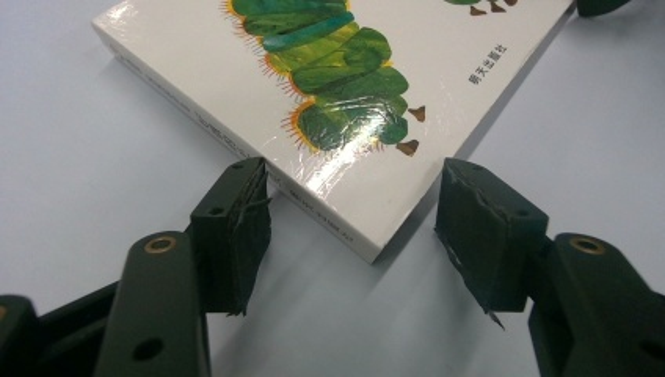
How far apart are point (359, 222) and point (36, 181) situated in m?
0.107

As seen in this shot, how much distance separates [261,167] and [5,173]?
91 mm

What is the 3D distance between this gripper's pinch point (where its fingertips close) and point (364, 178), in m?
0.017

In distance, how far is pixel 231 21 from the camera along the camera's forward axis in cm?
11.8

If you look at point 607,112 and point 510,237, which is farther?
point 607,112

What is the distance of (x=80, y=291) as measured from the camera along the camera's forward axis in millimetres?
97

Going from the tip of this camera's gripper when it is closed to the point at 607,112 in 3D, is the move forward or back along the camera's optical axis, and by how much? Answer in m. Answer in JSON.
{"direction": "forward", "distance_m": 0.024}

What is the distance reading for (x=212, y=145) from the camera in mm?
120

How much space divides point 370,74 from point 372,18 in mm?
29

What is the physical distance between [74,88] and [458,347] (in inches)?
6.27

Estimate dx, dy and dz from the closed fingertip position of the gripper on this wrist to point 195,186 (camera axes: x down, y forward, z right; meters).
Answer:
(-0.003, 0.001, -0.056)

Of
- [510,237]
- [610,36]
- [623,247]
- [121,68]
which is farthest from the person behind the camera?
[610,36]

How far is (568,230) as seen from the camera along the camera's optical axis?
11.3 cm

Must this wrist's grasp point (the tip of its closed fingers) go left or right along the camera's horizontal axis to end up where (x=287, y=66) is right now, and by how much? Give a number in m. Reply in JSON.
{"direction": "left", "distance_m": 0.024}

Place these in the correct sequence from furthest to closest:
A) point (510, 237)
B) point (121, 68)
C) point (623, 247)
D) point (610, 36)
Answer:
point (610, 36) → point (121, 68) → point (623, 247) → point (510, 237)

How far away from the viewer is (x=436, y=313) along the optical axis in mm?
100

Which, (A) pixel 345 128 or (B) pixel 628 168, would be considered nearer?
(A) pixel 345 128

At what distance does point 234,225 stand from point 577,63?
0.160 m

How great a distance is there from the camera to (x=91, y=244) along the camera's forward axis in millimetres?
103

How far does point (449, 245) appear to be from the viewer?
0.310ft

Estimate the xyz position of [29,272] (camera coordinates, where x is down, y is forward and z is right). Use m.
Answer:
(0.024, 0.099, -0.089)

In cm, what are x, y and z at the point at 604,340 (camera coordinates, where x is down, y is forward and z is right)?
(2.0, 4.5, 3.7)

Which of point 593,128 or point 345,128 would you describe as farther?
point 593,128

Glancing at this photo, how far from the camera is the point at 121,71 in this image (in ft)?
0.430

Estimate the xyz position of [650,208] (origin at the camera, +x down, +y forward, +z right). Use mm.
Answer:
(7, 118, 111)

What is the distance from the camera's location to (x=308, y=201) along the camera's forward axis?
0.097 m
